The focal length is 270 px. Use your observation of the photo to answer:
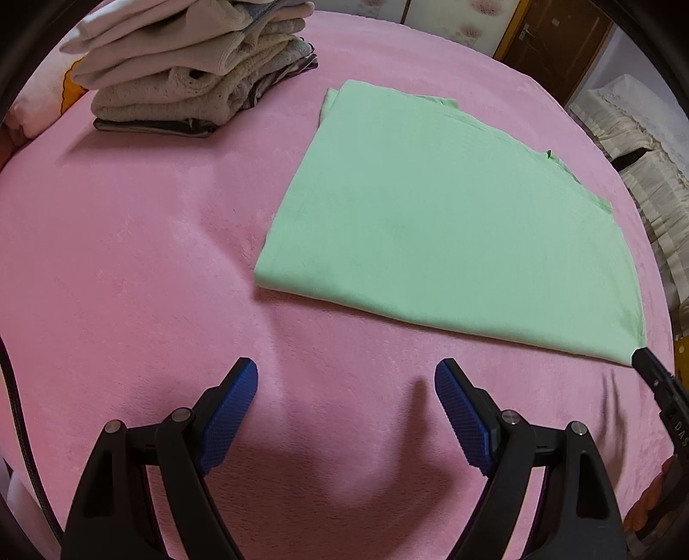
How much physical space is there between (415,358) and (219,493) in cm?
11.9

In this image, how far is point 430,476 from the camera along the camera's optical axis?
103mm

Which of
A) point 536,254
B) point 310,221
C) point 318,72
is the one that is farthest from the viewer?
point 318,72

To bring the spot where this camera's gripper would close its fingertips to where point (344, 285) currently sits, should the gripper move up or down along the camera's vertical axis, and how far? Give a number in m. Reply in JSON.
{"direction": "up", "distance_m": 0.037}

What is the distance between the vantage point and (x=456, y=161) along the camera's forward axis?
0.192 m

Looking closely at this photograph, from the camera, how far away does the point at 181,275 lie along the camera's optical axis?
0.119m

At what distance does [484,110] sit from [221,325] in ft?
1.380

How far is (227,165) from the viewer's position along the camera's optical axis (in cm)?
15.6

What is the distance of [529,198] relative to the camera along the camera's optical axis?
195mm

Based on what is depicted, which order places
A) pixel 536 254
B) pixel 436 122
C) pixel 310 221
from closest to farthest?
pixel 310 221 < pixel 536 254 < pixel 436 122

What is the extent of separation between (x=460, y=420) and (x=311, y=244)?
0.350 feet

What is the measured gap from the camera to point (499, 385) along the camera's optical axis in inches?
4.63

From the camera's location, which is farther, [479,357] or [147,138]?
[147,138]

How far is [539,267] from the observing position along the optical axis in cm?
15.9

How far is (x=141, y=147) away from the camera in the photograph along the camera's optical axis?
15.8 centimetres

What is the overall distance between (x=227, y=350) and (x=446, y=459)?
0.394ft

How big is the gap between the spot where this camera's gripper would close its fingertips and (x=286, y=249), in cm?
6.3

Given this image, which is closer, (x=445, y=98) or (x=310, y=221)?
(x=310, y=221)

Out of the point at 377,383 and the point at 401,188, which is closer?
the point at 377,383

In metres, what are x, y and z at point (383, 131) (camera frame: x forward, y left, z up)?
(0.194, -0.034, 0.135)

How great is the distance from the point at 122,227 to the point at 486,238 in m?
0.243

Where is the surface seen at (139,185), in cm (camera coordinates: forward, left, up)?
(13.9, 14.9, 7.8)

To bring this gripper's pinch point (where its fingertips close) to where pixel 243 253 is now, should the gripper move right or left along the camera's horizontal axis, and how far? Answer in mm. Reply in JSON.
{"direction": "left", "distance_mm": 52}

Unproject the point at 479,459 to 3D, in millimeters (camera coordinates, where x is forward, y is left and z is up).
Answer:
(61, -42, -51)

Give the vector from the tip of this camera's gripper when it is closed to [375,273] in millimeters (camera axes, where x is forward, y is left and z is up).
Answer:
(4, -17, 44)

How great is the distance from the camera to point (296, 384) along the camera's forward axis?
11.3cm

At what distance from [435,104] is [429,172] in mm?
159
